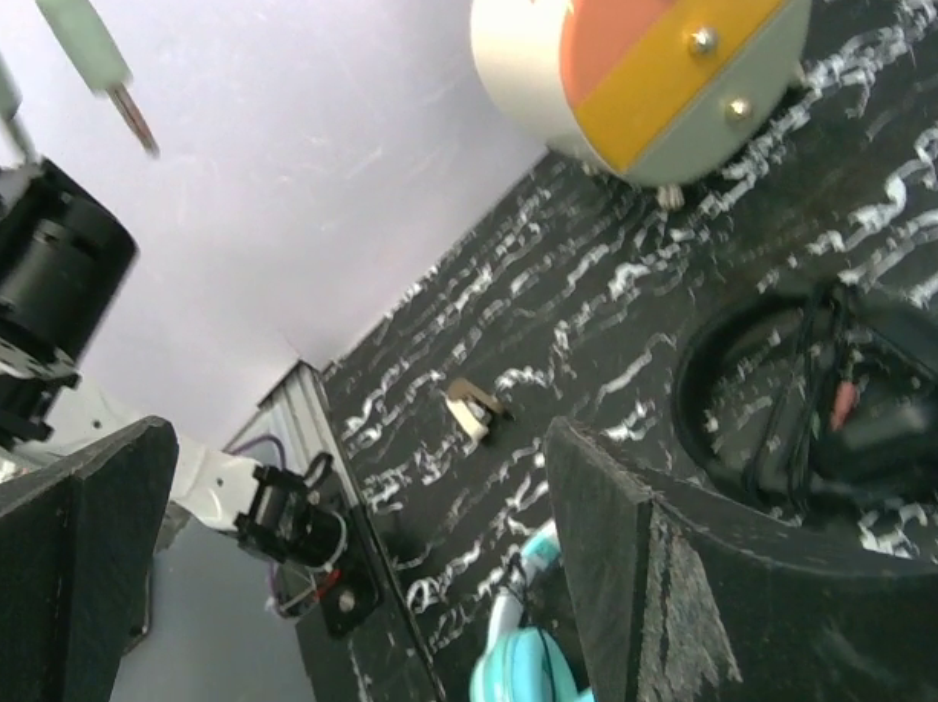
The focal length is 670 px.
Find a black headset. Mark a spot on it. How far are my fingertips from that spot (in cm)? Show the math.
Where the fingertips would meet: at (356, 431), depth ≈ 14.9 cm
Black headset: at (906, 445), depth ≈ 35.9 cm
Forward = object depth - fingertip depth = 35.9 - 14.9 = 21.0 cm
Right of the fingertips ≈ 28.9 cm
Down from the fingertips ≈ 3.3 cm
Straight-line distance = sqrt(forward^2 + right^2 + down^2) = sqrt(21.0^2 + 28.9^2 + 3.3^2) = 35.9 cm
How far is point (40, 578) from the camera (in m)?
0.087
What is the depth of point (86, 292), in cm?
30.4
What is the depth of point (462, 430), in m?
0.681
